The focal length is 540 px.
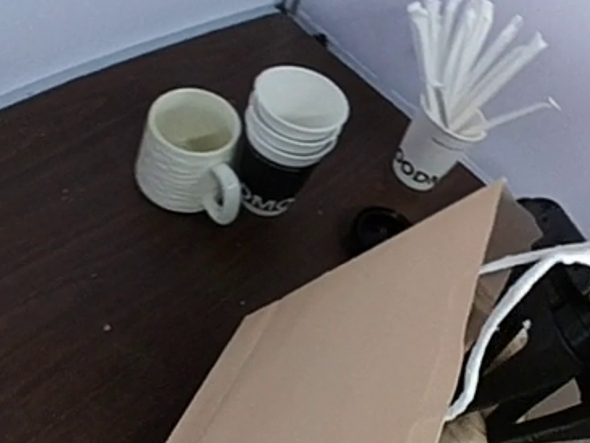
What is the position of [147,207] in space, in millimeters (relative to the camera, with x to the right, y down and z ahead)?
(-150, -14, 538)

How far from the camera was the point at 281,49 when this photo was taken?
2.525 feet

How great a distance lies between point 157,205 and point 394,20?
465 mm

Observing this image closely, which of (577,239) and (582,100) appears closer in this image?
(577,239)

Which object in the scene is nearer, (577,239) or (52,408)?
(577,239)

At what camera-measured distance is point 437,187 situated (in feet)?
2.261

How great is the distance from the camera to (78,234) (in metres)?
0.495

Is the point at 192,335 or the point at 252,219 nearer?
the point at 192,335

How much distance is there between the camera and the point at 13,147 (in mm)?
526

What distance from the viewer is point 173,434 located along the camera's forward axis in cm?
38.1

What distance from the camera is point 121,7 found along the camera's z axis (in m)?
0.626

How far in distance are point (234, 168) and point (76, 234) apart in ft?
0.552

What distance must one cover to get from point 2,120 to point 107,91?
0.132m

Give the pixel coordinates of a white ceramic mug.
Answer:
[186, 145]

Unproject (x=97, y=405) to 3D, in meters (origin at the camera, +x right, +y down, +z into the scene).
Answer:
(-0.164, 0.148, 0.408)

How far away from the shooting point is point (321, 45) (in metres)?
0.801

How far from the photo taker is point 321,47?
79.7cm

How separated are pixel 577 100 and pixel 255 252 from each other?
46.4cm
